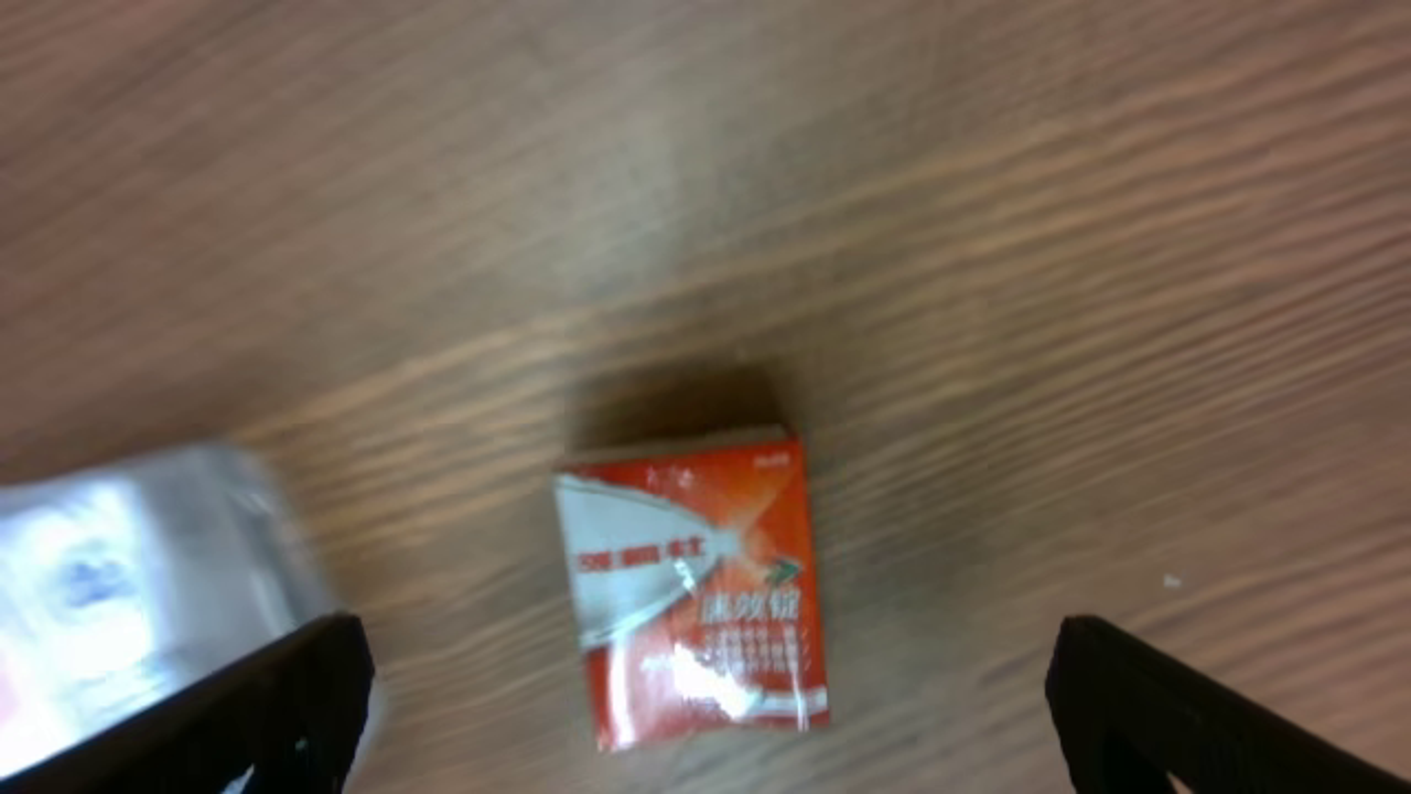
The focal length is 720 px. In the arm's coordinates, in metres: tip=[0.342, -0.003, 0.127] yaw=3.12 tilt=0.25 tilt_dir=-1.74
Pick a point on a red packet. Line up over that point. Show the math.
Red packet: at (684, 514)
Going straight down, the gripper lands at: (685, 450)
Error right in the image: about -0.001 m
Error up in the image: about -0.018 m
Image right, in the arm's axes = (cos(yaw), sin(yaw)) = (cos(3.12), sin(3.12)) = (-1.000, 0.022)
Image up, in the arm's axes = (-sin(yaw), cos(yaw)) = (-0.022, -1.000)
Move = error right * image right + error up * image up = -0.001 * (-1.000, 0.022) + (-0.018) * (-0.022, -1.000) = (0.001, 0.018) m
Goal = tip + move = (0.342, -0.003) + (0.001, 0.018) = (0.343, 0.015) m
Distance to move = sqrt(0.001^2 + 0.018^2) = 0.018 m
Already lined up (within 0.02 m)? 0.018 < 0.02, so yes
